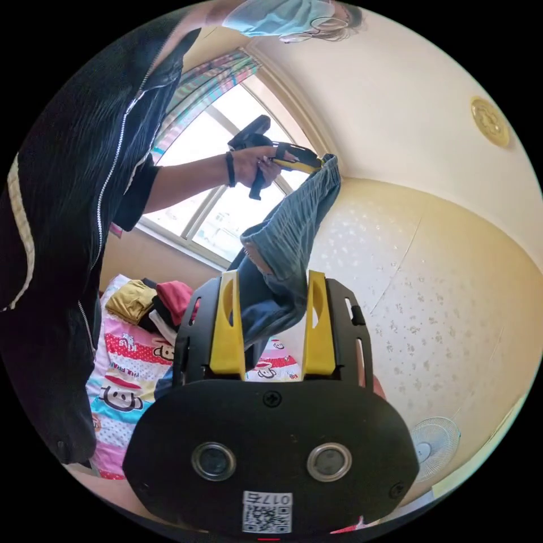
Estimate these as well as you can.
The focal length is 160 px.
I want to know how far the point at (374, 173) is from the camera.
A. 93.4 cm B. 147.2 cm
B.
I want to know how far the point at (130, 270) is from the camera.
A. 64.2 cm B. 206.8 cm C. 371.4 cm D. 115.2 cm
D.
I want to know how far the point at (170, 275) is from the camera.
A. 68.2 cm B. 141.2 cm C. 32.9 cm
B.
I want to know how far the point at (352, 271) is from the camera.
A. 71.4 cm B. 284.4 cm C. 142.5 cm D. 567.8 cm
C.
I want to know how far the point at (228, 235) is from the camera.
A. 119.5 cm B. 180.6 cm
B.
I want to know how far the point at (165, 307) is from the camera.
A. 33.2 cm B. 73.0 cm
B.
